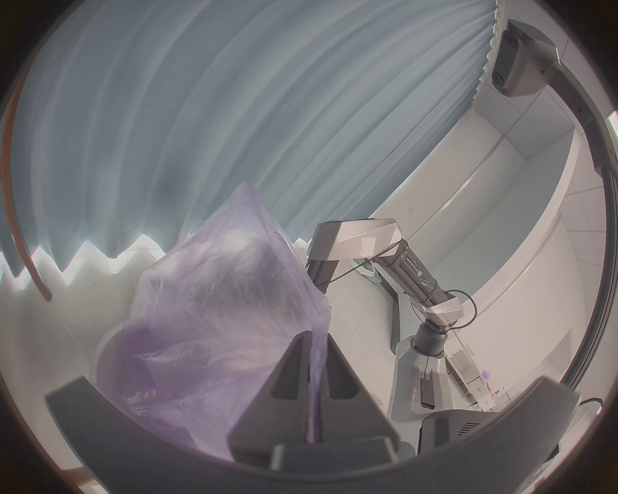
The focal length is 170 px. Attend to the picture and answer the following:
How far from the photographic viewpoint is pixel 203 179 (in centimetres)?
38.7

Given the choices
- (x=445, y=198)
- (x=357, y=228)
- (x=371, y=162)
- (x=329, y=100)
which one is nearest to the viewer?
(x=357, y=228)

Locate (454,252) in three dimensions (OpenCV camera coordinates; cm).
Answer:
(169.5, 5.9, 155.4)

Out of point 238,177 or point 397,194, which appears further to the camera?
point 397,194

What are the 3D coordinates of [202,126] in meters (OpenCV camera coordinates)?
(-0.255, -0.293, 0.306)

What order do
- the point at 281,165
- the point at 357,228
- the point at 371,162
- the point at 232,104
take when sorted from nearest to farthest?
the point at 357,228 < the point at 232,104 < the point at 281,165 < the point at 371,162

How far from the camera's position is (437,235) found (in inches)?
66.64

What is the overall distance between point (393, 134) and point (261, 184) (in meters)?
0.834

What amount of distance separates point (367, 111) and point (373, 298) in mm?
1511

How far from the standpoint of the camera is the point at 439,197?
1.614m

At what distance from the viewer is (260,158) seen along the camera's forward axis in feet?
1.654

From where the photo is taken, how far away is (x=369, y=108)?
0.549 meters

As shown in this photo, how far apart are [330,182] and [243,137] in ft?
1.694

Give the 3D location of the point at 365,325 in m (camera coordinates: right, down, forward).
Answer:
(0.413, 0.559, 1.103)

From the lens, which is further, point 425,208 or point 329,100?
point 425,208

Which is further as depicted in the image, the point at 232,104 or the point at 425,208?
the point at 425,208

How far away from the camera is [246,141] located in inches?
17.63

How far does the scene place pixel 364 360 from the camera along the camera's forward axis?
826 millimetres

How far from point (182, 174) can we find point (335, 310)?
1018 millimetres

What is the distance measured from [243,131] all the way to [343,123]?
38.6 centimetres

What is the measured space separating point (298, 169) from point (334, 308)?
2.723 ft

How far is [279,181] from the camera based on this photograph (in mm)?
639

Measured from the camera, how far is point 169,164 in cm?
33.5
